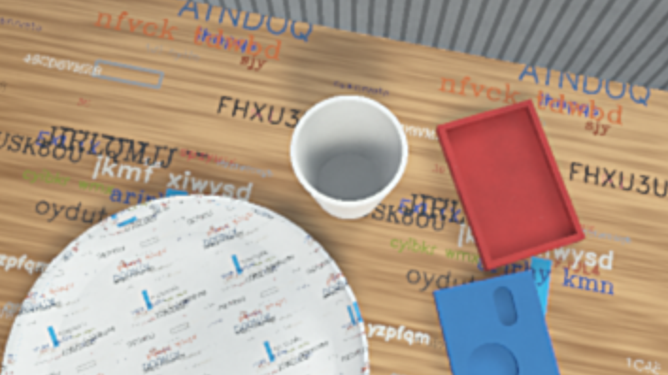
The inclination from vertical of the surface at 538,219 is 90°.
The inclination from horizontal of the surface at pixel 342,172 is 0°.
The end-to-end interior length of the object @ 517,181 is 11 cm.
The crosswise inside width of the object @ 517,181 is 7 cm.
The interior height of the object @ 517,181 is 1 cm.
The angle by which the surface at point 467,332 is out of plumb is 90°.
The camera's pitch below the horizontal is 75°.
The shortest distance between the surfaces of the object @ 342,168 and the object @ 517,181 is 5 cm.
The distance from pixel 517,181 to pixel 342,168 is 14 cm.
